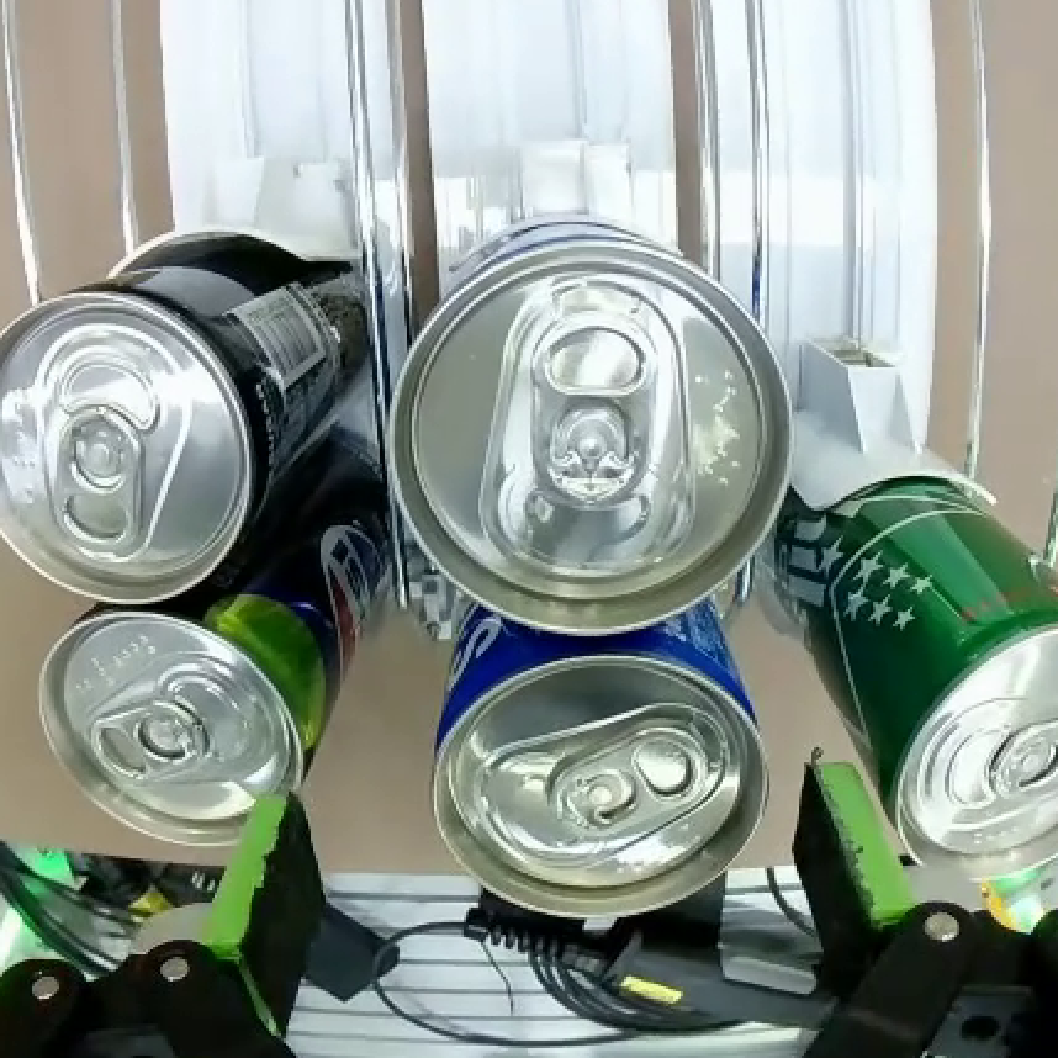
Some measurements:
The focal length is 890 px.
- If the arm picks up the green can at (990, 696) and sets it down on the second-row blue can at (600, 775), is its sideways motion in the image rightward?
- No
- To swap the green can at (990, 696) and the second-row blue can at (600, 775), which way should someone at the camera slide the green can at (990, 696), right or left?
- Left
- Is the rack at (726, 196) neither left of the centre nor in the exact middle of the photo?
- Yes
